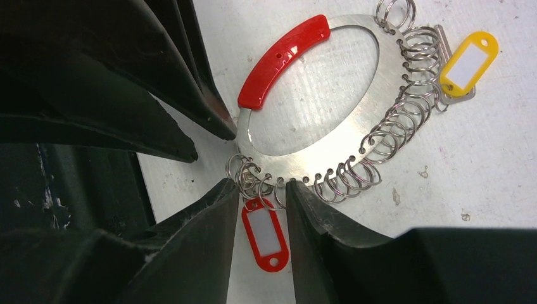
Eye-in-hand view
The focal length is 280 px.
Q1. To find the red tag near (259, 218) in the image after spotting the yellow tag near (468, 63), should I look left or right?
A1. left

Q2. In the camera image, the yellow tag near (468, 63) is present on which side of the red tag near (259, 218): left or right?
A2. right

